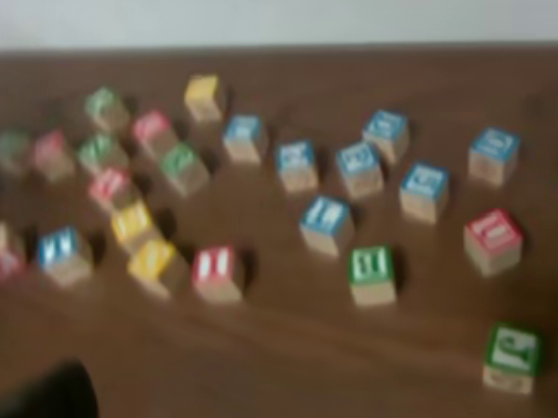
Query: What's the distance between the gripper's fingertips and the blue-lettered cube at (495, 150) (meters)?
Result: Estimated at 0.370 meters.
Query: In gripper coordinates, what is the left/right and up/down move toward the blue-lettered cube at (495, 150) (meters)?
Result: The gripper should go 0.104 meters to the right and 0.083 meters down.
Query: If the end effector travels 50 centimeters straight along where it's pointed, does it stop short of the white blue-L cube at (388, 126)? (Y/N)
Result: N
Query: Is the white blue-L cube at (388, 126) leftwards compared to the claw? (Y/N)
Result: N
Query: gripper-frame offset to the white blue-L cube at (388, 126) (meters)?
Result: Measured from the fingertips in gripper coordinates, the white blue-L cube at (388, 126) lies 0.021 meters to the right, 0.077 meters down and 0.390 meters forward.
